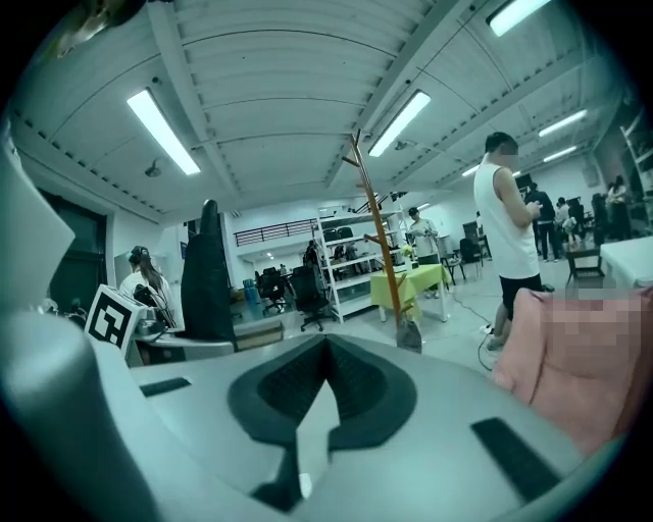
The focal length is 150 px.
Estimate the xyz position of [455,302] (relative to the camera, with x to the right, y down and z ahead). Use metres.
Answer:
(1.983, 0.679, 1.935)

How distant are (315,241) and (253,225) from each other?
4.202m

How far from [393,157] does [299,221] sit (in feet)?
14.548

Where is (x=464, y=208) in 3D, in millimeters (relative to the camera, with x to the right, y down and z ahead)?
(4403, -1609, 3846)

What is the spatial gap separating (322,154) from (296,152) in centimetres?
45.2

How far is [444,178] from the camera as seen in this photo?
148.21 inches

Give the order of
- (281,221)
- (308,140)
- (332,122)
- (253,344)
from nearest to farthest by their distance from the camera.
(332,122), (308,140), (253,344), (281,221)

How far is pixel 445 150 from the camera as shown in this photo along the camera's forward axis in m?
2.092

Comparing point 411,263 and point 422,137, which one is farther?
point 422,137

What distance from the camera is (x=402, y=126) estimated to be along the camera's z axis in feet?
4.556

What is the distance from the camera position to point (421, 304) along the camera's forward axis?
90.96 inches

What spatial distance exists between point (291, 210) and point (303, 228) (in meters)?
0.961

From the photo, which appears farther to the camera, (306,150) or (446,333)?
(306,150)

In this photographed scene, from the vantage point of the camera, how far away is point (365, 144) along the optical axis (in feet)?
6.944

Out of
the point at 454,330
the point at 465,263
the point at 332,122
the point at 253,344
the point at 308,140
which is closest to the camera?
the point at 454,330

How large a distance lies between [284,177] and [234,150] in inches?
43.72

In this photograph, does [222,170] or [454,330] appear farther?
[222,170]

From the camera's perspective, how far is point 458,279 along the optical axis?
2803 mm

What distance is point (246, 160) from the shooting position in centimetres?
190.5

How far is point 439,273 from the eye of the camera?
1556 millimetres

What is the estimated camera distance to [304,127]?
5.292 feet

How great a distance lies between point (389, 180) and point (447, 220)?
2.742m

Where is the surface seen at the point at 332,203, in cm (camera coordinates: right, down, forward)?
(18.7, -221.8, 597.1)
